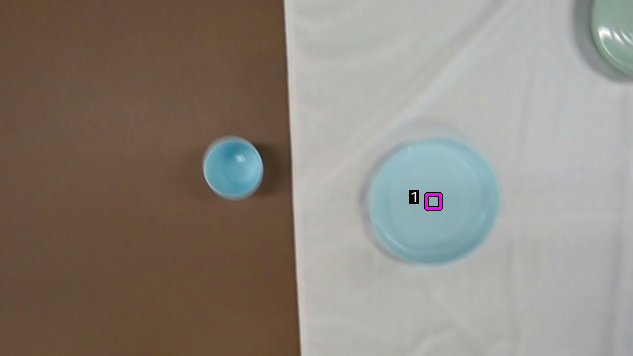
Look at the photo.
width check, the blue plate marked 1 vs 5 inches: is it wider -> Yes
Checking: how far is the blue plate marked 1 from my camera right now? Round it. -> Roughly 24 inches from the viewpoint.
